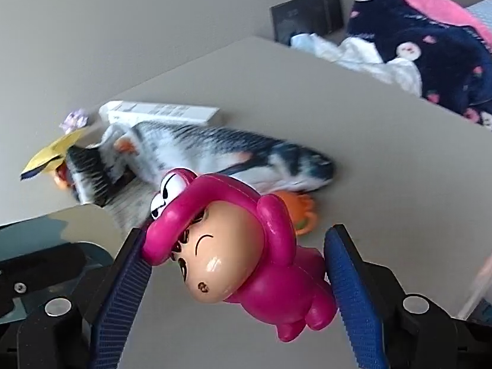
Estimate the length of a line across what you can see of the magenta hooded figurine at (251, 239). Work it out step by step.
Real size ≈ 3.6 cm
Edge pixels: (222, 300), (274, 195)
Apparent size = √((274 − 222)² + (300 − 195)²) = 117 px
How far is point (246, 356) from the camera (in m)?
0.194
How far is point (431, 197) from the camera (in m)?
0.259
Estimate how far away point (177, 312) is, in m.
0.227
